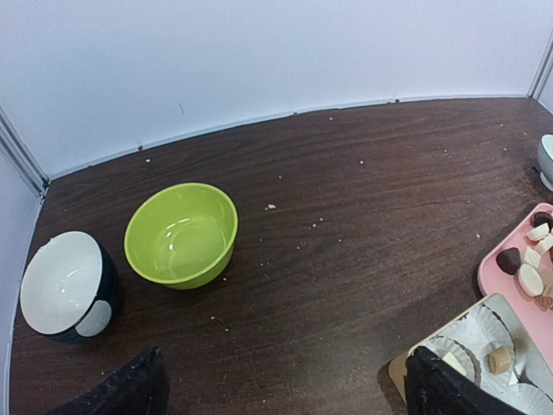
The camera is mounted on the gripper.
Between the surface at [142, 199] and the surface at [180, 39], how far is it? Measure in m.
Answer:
About 0.231 m.
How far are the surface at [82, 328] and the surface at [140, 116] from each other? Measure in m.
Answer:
Around 0.343 m.
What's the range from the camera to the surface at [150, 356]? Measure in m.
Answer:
0.083 m, roughly.
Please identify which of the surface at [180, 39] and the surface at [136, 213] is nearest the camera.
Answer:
Pretty sure it's the surface at [136, 213].
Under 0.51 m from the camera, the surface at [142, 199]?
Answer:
yes
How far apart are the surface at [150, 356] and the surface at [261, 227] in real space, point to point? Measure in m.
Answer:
The distance is about 0.239 m.
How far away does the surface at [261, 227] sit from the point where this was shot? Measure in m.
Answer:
Somewhere near 0.318 m.
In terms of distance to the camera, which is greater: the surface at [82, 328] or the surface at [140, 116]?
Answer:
The surface at [140, 116] lies farther out.
